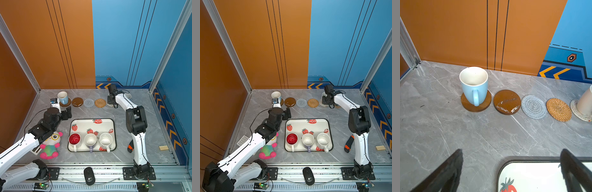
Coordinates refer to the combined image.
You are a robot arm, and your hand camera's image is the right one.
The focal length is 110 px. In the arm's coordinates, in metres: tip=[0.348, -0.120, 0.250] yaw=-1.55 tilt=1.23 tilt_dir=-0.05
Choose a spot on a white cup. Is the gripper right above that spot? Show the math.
White cup: pixel (589, 99)
Spot straight below the gripper: (492, 186)
Offset right in the image ≈ 0.320 m
Offset up in the image ≈ 0.223 m
Image right, in the arm's axes = (cos(yaw), sin(yaw)) = (cos(-1.55), sin(-1.55)) = (0.021, -1.000)
Image up, in the arm's axes = (-sin(yaw), cos(yaw)) = (1.000, 0.021)
Move = offset right × image right + offset up × image up = 0.320 × (0.021, -1.000) + 0.223 × (1.000, 0.021) = (0.230, -0.315) m
New position = tip + move = (0.348, -0.120) + (0.230, -0.315) = (0.578, -0.435) m
Length of the move = √(0.230² + (-0.315)²) = 0.390 m
Lined up (within 0.02 m)? 0.390 ≥ 0.02, so no
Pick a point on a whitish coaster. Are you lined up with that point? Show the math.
Whitish coaster: pixel (578, 113)
Spot straight below the gripper: (492, 186)
Offset right in the image ≈ 0.328 m
Offset up in the image ≈ 0.220 m
Image right, in the arm's axes = (cos(yaw), sin(yaw)) = (cos(-1.55), sin(-1.55)) = (0.021, -1.000)
Image up, in the arm's axes = (-sin(yaw), cos(yaw)) = (1.000, 0.021)
Move = offset right × image right + offset up × image up = 0.328 × (0.021, -1.000) + 0.220 × (1.000, 0.021) = (0.227, -0.323) m
New position = tip + move = (0.348, -0.120) + (0.227, -0.323) = (0.575, -0.443) m
Length of the move = √(0.227² + (-0.323)²) = 0.395 m
Lined up (within 0.02 m)? 0.395 ≥ 0.02, so no
